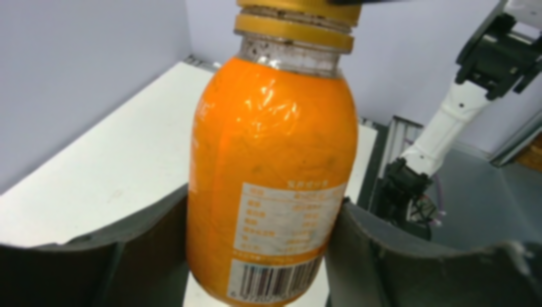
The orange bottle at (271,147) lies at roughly 8.0 centimetres from the camera.
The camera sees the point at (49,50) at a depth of 57.2 centimetres.
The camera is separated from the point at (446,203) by 66.6 centimetres.
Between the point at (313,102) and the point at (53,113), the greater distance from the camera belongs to the point at (53,113).
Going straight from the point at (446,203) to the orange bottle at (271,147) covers 73.6 centimetres.
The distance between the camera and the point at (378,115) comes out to 86.7 centimetres.
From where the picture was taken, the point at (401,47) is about 70.7 centimetres away.
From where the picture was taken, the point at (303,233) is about 9.3 centimetres away.
